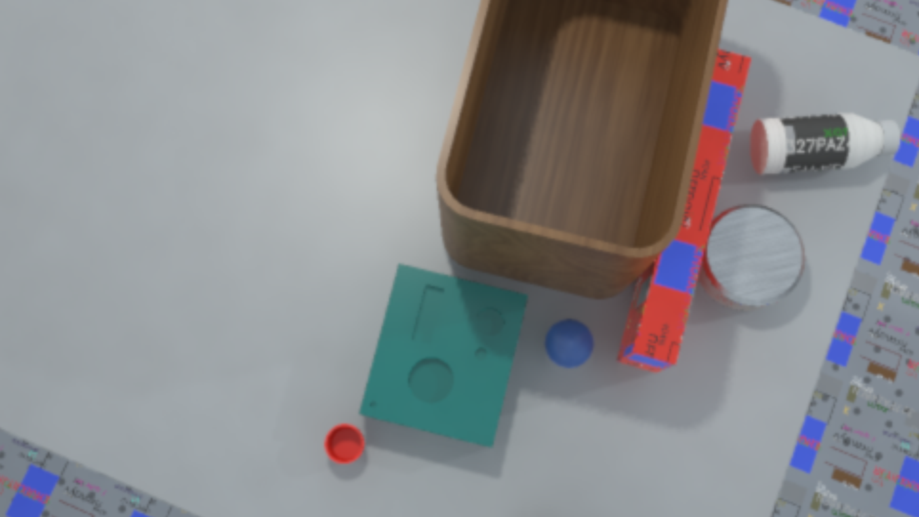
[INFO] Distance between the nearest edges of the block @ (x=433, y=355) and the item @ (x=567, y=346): 2.2 centimetres
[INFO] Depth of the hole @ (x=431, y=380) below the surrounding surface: 0.7 centimetres
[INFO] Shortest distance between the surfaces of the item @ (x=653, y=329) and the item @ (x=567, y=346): 2.3 centimetres
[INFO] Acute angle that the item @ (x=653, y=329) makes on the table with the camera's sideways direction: 74°
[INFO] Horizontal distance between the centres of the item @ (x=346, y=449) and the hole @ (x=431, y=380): 8.5 centimetres
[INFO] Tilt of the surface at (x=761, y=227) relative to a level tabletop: 0°
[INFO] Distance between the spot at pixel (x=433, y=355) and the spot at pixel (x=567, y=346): 10.6 centimetres
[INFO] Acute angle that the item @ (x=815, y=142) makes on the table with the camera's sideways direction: 4°
